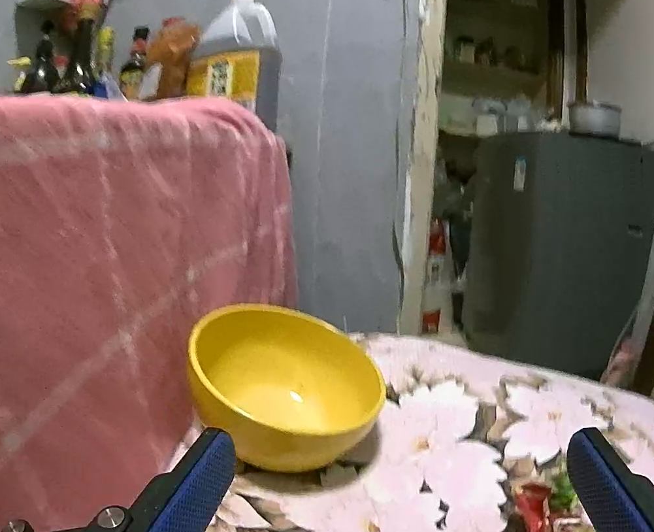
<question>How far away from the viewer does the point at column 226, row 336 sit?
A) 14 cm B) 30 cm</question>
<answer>B</answer>
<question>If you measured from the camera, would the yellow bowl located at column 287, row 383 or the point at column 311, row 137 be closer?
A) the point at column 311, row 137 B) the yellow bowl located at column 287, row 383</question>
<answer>B</answer>
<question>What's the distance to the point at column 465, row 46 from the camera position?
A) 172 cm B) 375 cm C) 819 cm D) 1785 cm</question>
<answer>A</answer>
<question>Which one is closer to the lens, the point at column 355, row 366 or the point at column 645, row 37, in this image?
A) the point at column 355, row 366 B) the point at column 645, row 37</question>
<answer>A</answer>
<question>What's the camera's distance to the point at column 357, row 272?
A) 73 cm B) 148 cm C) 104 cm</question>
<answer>A</answer>
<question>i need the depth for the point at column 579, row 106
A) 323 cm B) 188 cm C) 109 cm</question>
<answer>C</answer>
